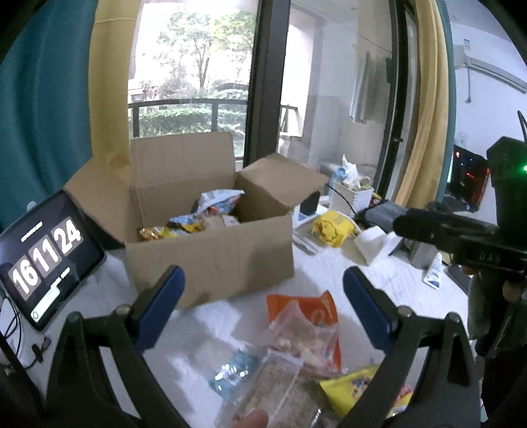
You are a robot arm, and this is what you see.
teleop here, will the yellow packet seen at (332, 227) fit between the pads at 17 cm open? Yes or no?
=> yes
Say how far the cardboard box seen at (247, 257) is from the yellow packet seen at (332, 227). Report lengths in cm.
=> 21.6 cm
